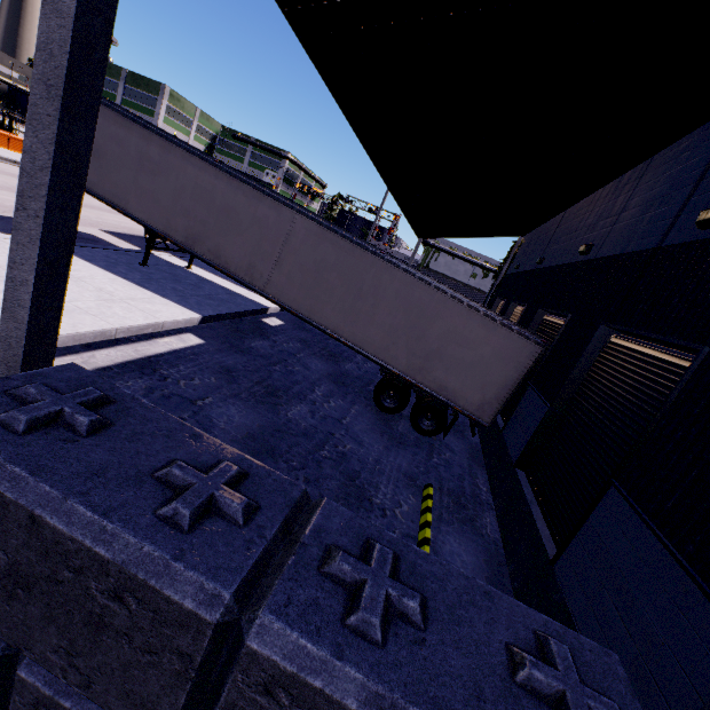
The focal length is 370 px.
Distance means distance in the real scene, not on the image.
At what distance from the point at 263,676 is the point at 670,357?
6.26m

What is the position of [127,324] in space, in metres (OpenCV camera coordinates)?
(-4.67, -0.62, 7.56)

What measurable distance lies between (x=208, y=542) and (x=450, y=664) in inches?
47.7

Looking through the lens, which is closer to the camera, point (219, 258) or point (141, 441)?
point (141, 441)

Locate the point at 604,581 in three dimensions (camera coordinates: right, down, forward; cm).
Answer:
(287, 261, 419)

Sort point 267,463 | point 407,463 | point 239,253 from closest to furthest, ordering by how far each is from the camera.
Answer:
point 267,463 < point 407,463 < point 239,253

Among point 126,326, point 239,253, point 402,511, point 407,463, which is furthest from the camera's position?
point 239,253

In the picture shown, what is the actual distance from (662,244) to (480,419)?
5.64 meters

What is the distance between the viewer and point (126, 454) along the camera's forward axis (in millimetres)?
1995

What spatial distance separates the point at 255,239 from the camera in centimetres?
1078

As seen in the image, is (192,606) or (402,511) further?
(402,511)

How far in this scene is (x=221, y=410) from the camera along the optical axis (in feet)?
23.8

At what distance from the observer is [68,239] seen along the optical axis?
8.99 ft

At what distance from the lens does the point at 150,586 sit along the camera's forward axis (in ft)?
4.94

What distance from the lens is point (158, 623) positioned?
1.54 meters

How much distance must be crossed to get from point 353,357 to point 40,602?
12.9 metres

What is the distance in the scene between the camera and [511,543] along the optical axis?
6.65 m

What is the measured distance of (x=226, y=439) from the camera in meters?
6.54

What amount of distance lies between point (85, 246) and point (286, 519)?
13.0 m

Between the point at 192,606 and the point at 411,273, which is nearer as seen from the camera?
the point at 192,606

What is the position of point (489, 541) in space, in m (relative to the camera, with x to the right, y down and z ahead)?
(2.76, 3.80, 7.45)

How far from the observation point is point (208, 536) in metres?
1.73

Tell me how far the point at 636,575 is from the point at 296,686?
411 cm
